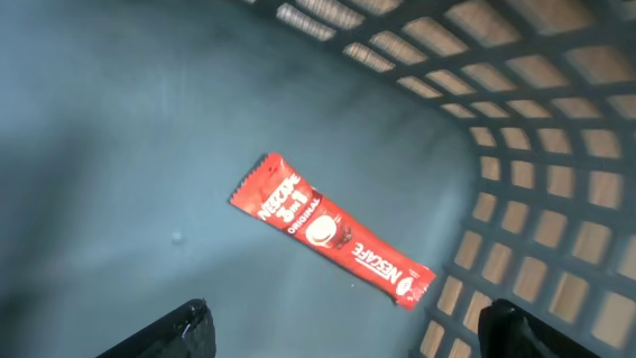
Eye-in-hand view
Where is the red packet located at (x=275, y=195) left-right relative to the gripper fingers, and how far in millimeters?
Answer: Taken left-right from the claw, the red packet located at (x=275, y=195) is located 39 mm left.
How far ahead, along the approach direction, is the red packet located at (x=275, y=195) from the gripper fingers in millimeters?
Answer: The approach depth from the fingertips to the red packet located at (x=275, y=195) is about 99 mm.
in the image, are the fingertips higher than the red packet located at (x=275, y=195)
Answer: No.
